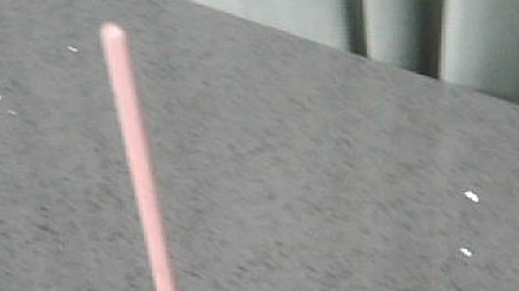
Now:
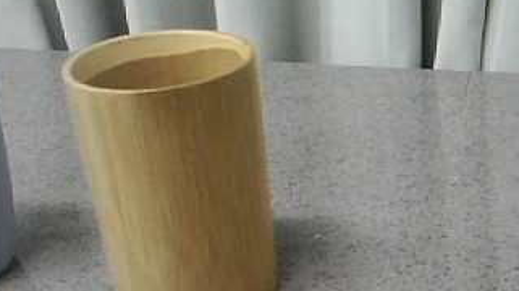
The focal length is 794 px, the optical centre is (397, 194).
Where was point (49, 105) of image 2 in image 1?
[339, 177]
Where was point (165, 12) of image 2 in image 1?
[491, 36]
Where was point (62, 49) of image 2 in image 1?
[358, 46]
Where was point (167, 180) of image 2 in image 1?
out of view
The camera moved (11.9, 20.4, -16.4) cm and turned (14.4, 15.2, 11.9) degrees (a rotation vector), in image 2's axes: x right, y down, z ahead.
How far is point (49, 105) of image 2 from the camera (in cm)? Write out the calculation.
In image 1: (339, 177)
Lens distortion: small
Without the rotation = (339, 177) rotated by (-14.4, -15.2, -11.9) degrees = (133, 422)
Shift in y = 422 - 105 = 317 px
Pixels from centre = 422 - 194 = 228 px
Depth = (focal length × move down - pixels from centre × move ahead) / shift = (794 × 20.4 - 228 × (-16.4)) / 317 = (16197.6 - (-3739.2)) / 317 = 19936.8 / 317 = 62.9 cm
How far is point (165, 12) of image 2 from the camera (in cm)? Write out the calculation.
In image 1: (491, 36)
Lens distortion: small
Without the rotation = (491, 36) rotated by (-14.4, -15.2, -11.9) degrees = (266, 243)
Shift in y = 243 - 12 = 231 px
Pixels from centre = 243 - 194 = 49 px
Depth = (focal length × move down - pixels from centre × move ahead) / shift = (794 × 20.4 - 49 × (-16.4)) / 231 = (16197.6 - (-803.6)) / 231 = 17001.2 / 231 = 73.6 cm
